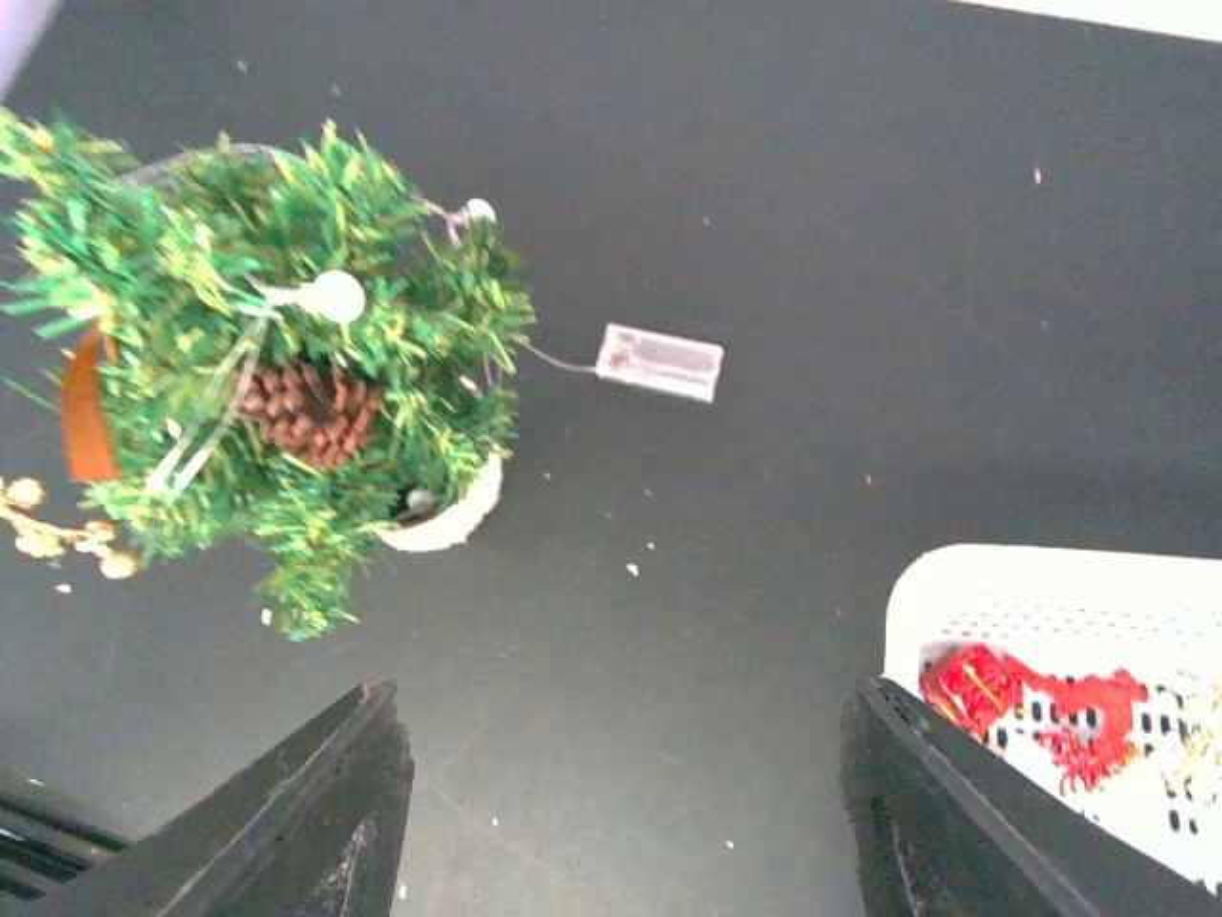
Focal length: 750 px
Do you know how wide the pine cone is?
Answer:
43 millimeters
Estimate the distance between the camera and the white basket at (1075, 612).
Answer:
368 millimeters
